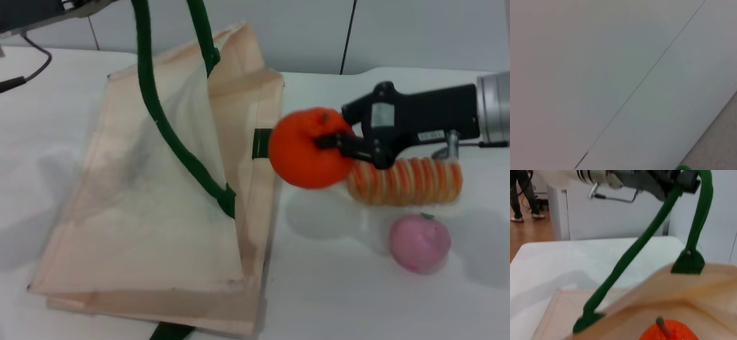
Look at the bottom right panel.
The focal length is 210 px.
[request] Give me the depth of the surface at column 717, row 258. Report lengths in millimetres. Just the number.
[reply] 638
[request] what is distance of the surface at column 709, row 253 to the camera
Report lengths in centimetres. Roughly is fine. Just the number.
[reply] 67
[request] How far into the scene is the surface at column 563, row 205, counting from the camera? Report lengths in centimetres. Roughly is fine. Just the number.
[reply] 76
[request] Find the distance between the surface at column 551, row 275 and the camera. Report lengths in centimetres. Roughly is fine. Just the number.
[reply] 57
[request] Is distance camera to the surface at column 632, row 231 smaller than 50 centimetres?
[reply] No.
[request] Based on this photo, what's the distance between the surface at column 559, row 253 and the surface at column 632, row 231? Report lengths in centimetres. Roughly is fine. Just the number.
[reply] 30
